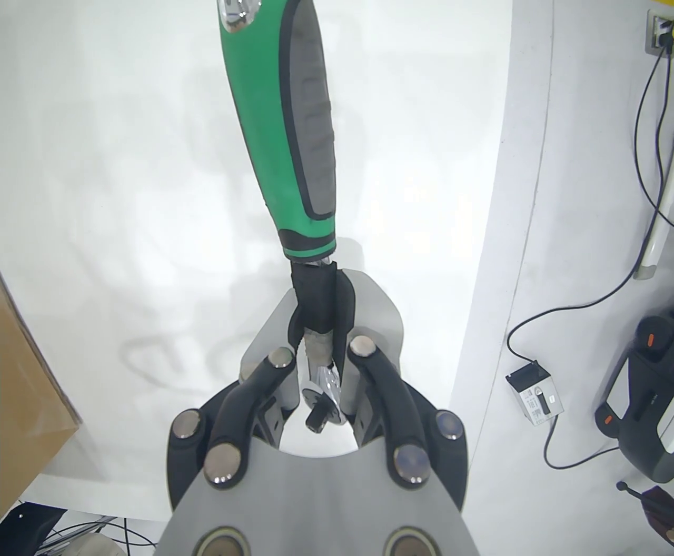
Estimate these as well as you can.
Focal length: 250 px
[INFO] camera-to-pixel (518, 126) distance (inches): 24
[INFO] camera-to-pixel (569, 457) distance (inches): 41
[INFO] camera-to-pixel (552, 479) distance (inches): 43
